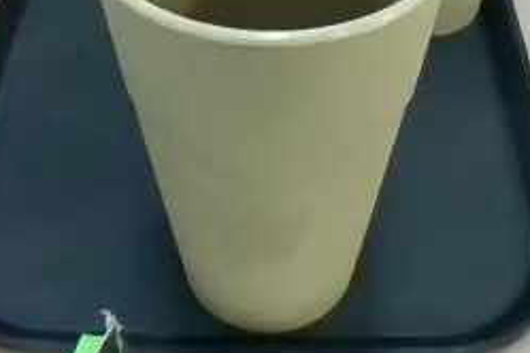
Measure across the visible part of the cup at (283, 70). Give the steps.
Real size: about 7.3 cm
Endpoints: (139, 114), (430, 27)
Apparent size = sqrt((430 - 139)^2 + (114 - 27)^2) = 304 px
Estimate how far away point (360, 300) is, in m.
0.28
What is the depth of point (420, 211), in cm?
31.2
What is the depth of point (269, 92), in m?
0.16
